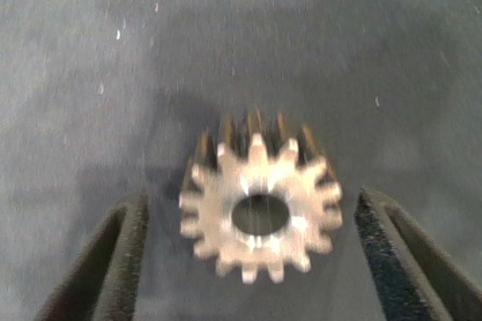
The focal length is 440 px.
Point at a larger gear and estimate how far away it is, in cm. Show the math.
Position in the image: (261, 176)
Endpoints: (181, 208), (338, 208)
Span in pixels = 338 - 181 = 157 px
Real span: about 3.8 cm
Depth = focal length * real span / span in pixels = 440 * 3.8 / 157 = 10.6 cm
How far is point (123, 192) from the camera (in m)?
0.137
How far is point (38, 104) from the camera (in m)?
0.124
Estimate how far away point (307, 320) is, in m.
0.162
